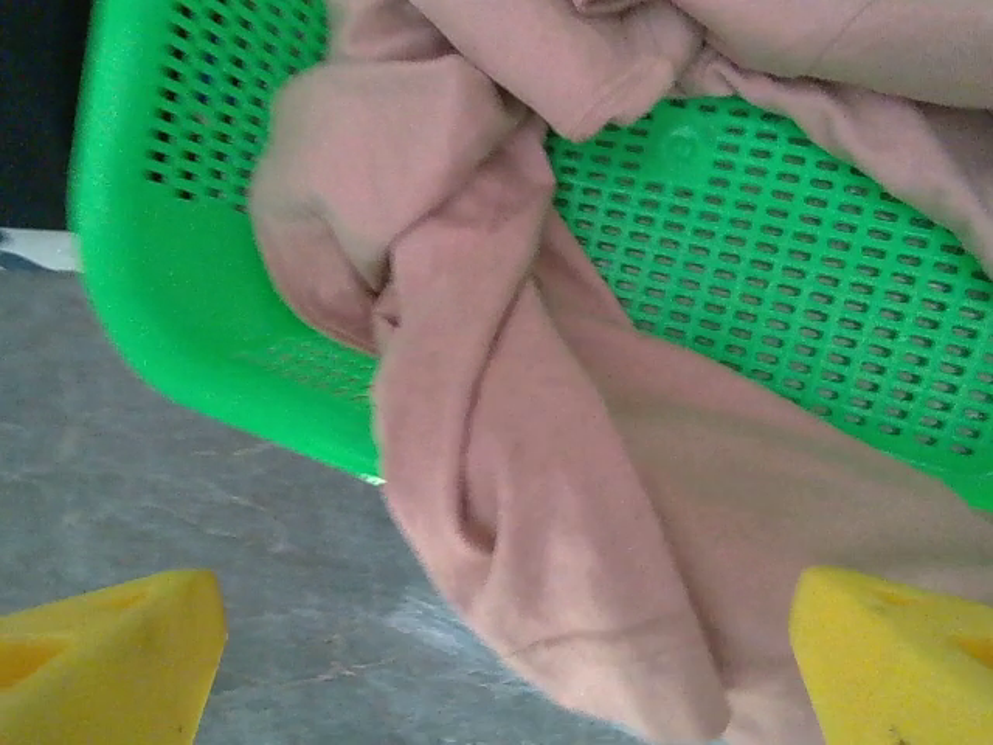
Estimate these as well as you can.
1. Seen through the front of a slide of this image, which side holds the green basket located at x=750, y=249, left or right?
Right.
2. To push the green basket located at x=750, y=249 off the nearer of the photo's left and right edges, which side of it do I poke, left or right?
Left.
